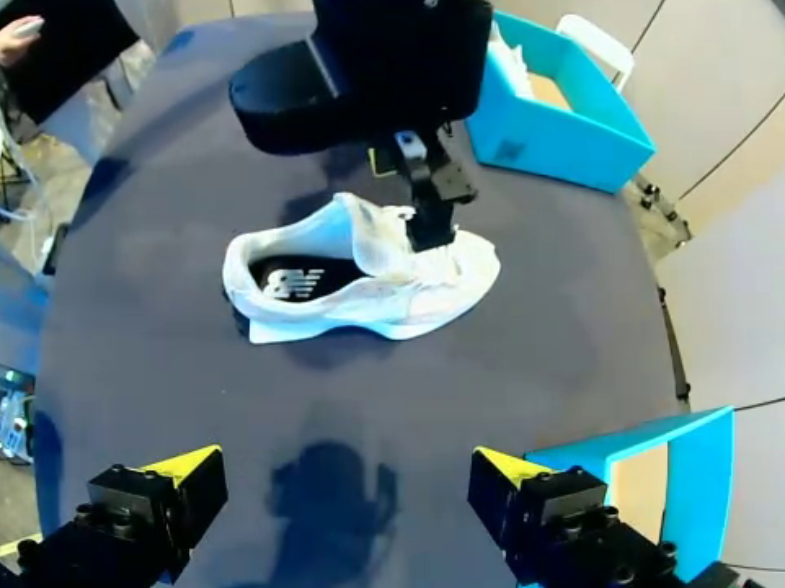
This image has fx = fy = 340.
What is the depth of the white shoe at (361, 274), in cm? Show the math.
Actual span ≈ 11.9 cm
Endpoints: (359, 197), (363, 326)
Span in the image = sqrt((363 - 359)^2 + (326 - 197)^2) = 129 px
Distance from the camera = focal length * actual span / span in the image = 340 * 11.9 / 129 = 31.4 cm
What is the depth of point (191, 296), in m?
0.375
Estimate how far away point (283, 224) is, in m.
0.405
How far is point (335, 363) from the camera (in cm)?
36.2
